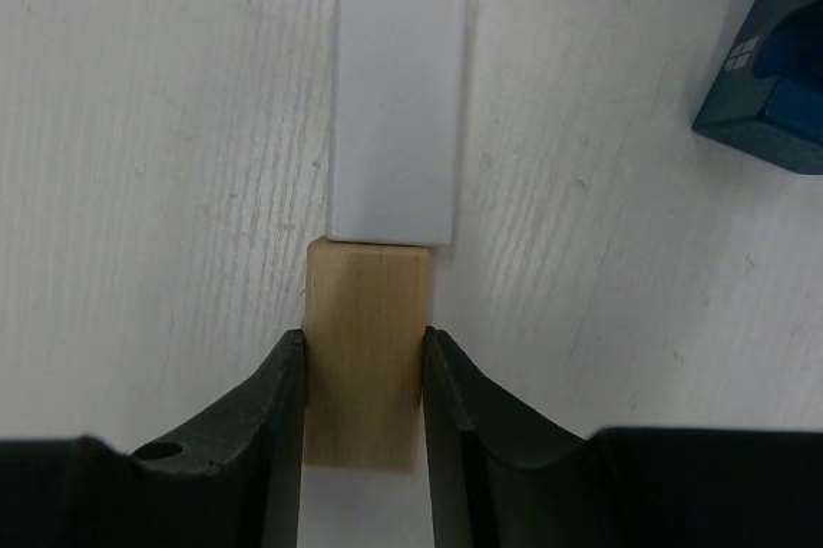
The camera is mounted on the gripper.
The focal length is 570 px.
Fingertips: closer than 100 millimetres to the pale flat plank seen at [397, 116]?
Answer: yes
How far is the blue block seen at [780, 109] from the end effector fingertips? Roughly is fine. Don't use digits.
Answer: one hundred two millimetres
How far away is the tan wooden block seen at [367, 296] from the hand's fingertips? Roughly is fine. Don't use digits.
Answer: eighteen millimetres
